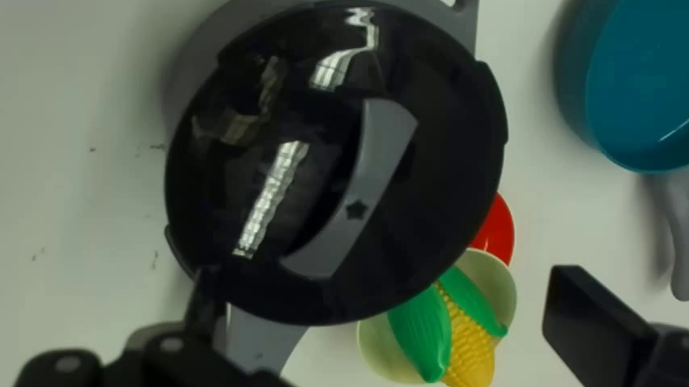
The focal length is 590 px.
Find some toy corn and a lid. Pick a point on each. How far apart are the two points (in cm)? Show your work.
Toy corn: at (467, 342), depth ~ 27.0 cm
Lid: at (443, 187), depth ~ 19.5 cm
Difference across the image ~ 7.5 cm
Depth difference = 27.0 - 19.5 = 7.5 cm
Distance = sqrt(difference across the image**2 + depth difference**2) = sqrt(7.5**2 + 7.5**2) = 10.6 cm
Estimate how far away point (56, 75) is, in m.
0.239
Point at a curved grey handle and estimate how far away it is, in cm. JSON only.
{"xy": [350, 202], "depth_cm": 17.8}
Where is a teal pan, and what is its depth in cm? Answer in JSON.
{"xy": [677, 50], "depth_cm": 29.2}
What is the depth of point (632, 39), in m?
0.285
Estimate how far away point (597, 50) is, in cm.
25.6
